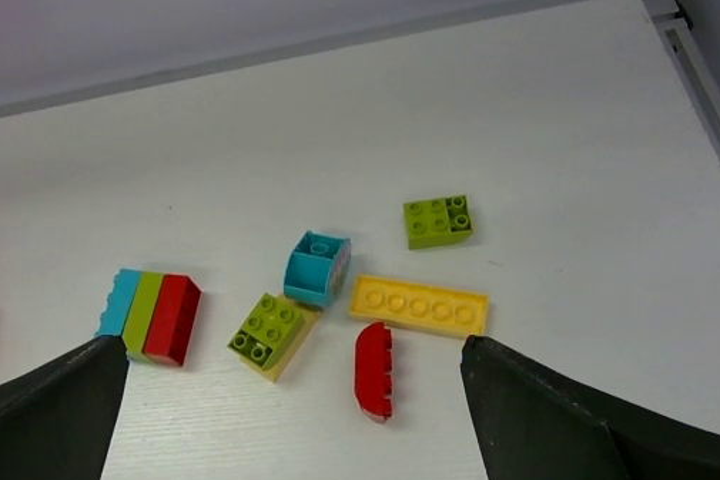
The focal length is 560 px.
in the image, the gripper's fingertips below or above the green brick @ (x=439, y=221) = Below
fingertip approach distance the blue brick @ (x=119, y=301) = 177 millimetres
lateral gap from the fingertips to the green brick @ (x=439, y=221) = 108 millimetres to the right
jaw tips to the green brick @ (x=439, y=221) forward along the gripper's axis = 215 millimetres
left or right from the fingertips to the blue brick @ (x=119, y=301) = Left
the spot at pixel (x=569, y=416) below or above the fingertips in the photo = Below
